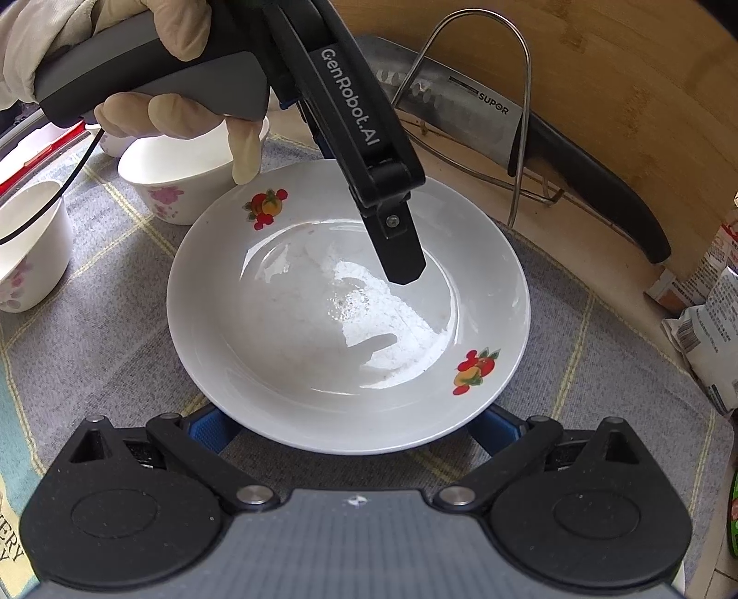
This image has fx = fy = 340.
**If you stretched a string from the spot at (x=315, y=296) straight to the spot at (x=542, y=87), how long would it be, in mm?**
200 mm

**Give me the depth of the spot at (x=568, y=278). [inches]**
8.1 in

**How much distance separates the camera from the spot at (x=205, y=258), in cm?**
15.4 cm

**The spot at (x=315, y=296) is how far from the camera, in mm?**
183 mm

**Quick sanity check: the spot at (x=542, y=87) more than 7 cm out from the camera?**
yes

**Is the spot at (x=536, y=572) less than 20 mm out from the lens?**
no

